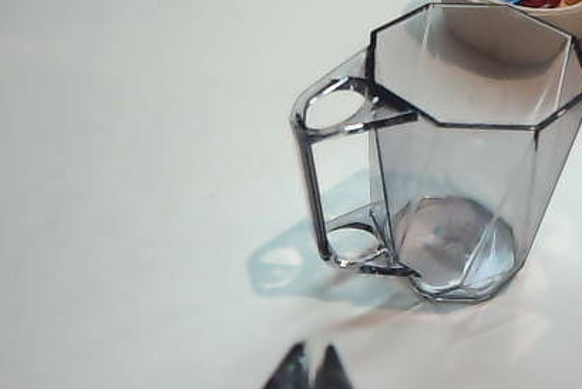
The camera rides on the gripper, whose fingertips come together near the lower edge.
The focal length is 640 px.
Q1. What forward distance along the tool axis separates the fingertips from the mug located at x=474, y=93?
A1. 17.7 cm.

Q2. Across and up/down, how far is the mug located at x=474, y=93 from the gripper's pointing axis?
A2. You'd move 4.9 cm right and 4.5 cm down.

